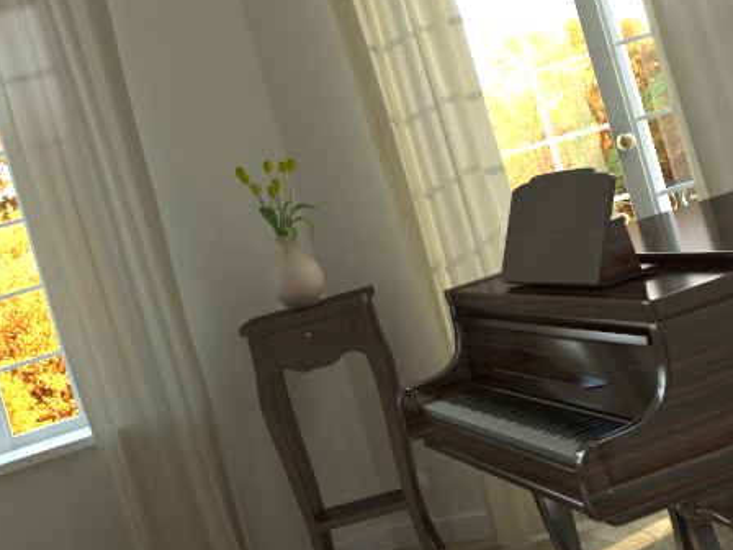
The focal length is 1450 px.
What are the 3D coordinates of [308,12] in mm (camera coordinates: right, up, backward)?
(-239, 1078, -5906)

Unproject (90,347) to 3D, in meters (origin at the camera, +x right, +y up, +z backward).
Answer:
(-1.09, -0.28, -5.78)

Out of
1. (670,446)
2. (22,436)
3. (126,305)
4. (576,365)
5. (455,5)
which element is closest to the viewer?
(670,446)

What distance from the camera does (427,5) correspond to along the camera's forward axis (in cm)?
546

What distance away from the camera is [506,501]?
568cm

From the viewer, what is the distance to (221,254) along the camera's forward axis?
6.04 metres

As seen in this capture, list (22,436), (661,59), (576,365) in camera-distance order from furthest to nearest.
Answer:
1. (22,436)
2. (661,59)
3. (576,365)

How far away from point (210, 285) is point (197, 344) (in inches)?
9.7

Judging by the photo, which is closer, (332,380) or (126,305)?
(126,305)

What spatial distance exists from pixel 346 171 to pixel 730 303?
3056mm

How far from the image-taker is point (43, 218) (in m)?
5.70

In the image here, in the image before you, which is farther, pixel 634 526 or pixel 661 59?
pixel 634 526

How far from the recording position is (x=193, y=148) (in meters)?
6.02

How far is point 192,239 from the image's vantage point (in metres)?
6.02

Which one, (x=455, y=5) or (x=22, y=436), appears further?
(x=22, y=436)

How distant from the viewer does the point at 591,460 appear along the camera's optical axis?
301cm

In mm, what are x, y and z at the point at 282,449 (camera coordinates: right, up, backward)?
(-326, -673, -5709)

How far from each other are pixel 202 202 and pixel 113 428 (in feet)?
3.22

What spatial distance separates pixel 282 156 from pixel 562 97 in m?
1.20

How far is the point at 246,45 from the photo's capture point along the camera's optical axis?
606 cm

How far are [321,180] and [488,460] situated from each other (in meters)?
2.44

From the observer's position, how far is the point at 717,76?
4.90m

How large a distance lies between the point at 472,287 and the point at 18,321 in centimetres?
252
